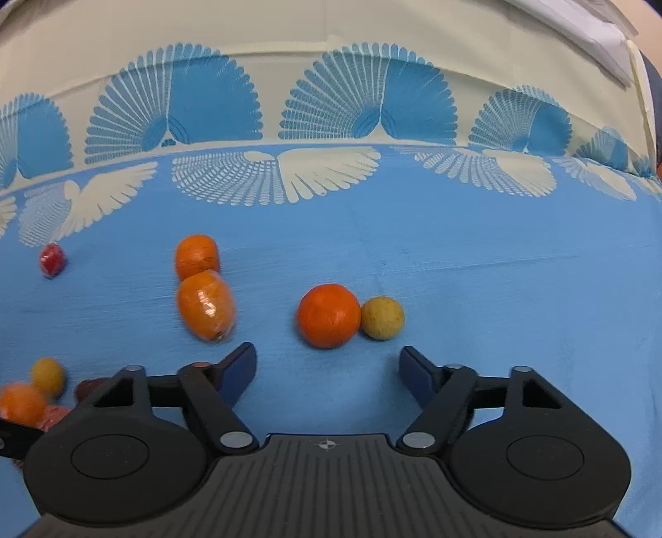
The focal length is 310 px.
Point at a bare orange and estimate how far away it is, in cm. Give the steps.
Pixel: (329, 311)
Opposite edges: (305, 339), (351, 293)
Apparent size = sqrt((351 - 305)**2 + (339 - 293)**2) = 65 px
Real size ~ 3.6 cm
Distance = focal length * real size / apparent size = 310 * 3.6 / 65 = 17.2 cm
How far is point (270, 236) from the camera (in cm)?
24.2
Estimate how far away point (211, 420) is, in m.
0.063
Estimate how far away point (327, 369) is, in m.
0.157
